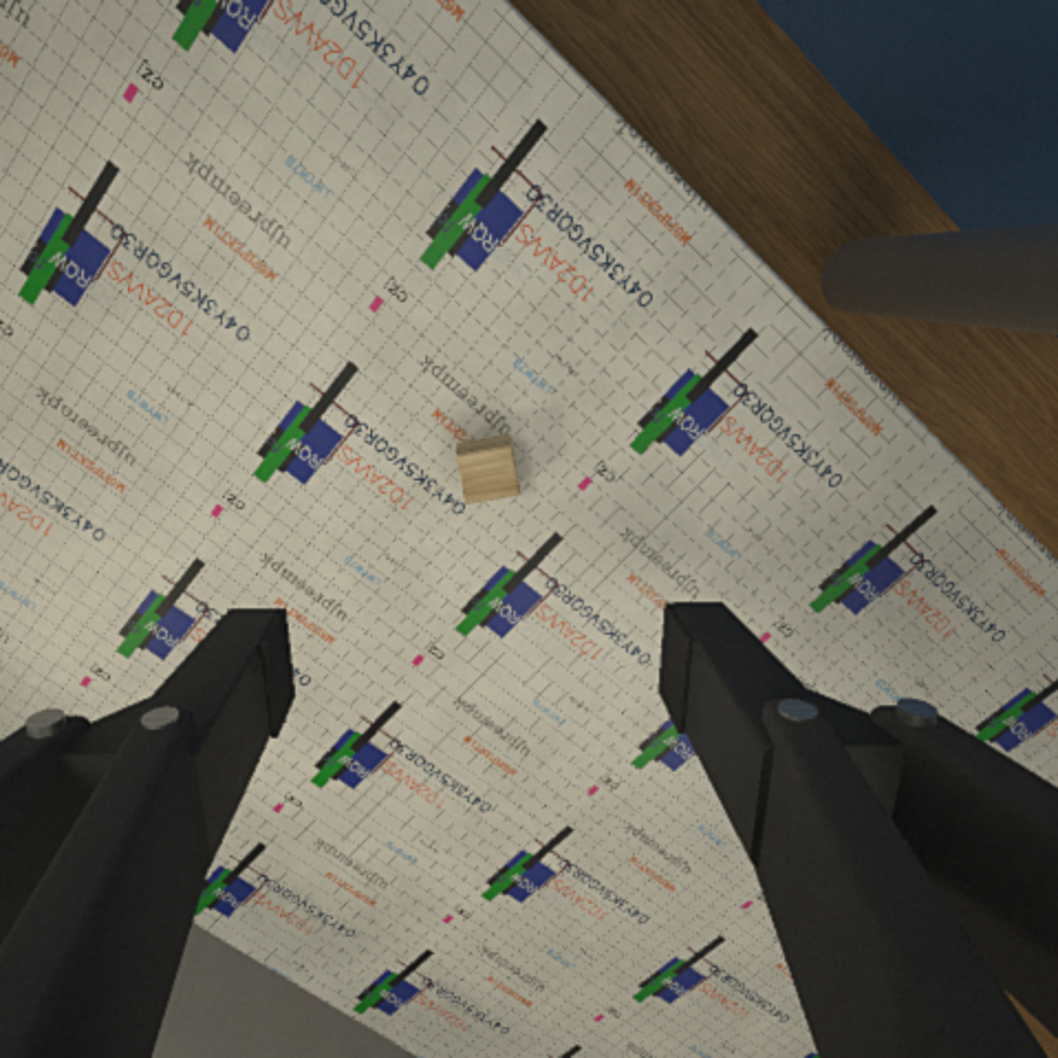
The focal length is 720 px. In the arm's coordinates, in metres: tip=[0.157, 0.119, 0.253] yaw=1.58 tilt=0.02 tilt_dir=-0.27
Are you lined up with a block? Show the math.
Block: pixel (488, 468)
Spot straight below the gripper: (474, 399)
Gap right in the image ≈ 0.007 m
Gap up in the image ≈ -0.032 m
Image right, in the arm's axes = (cos(yaw), sin(yaw)) = (cos(1.58), sin(1.58)) = (-0.009, 1.000)
Image up, in the arm's axes = (-sin(yaw), cos(yaw)) = (-1.000, -0.009)
Move = gap right × image right + gap up × image up = 0.007 × (-0.009, 1.000) + (-0.032) × (-1.000, -0.009) = (0.032, 0.007) m
Goal = tip + move = (0.157, 0.119) + (0.032, 0.007) = (0.189, 0.126) m
Distance to move = √(0.032² + 0.007²) = 0.033 m
Lined up (within 0.02 m)? 0.033 ≥ 0.02, so no
